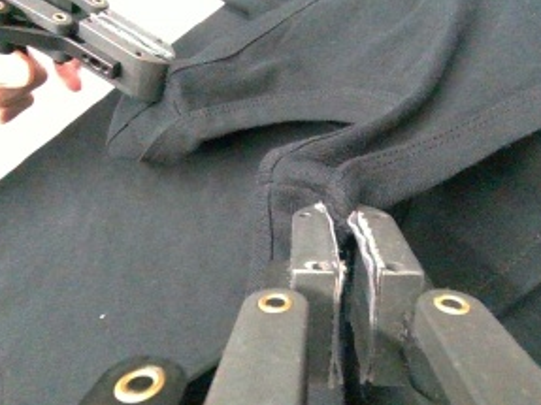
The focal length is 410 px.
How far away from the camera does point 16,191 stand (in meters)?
0.289

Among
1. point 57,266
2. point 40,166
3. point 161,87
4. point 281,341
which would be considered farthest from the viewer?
point 40,166

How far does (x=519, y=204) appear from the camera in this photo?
140 mm

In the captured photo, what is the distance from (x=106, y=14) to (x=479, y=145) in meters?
0.172

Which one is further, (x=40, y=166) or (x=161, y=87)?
(x=40, y=166)

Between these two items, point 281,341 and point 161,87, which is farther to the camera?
point 161,87

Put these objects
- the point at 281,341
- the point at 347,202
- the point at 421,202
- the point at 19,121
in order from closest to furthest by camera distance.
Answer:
the point at 281,341, the point at 347,202, the point at 421,202, the point at 19,121

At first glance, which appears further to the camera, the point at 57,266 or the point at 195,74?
the point at 57,266

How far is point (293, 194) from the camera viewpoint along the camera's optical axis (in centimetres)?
13.7

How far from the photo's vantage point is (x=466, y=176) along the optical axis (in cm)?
15.8

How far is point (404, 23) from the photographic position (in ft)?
0.644

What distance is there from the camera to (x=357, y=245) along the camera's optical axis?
3.53 inches

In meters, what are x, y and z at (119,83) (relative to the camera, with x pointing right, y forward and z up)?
(-0.069, 0.194, 0.055)

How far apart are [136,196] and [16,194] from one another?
106mm

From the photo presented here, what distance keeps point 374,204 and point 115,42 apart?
0.444 feet

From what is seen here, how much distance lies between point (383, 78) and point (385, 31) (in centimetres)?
3.1

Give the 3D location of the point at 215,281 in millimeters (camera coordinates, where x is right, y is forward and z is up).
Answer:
(-25, 188, -36)

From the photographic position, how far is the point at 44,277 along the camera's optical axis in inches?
9.20

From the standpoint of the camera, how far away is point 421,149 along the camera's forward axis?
130 millimetres

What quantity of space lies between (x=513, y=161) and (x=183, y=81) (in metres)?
0.152

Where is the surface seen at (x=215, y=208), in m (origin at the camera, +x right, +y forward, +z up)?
(-0.027, 0.212, -0.003)

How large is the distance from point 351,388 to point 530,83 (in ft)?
0.440

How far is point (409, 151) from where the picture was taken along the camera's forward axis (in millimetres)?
129
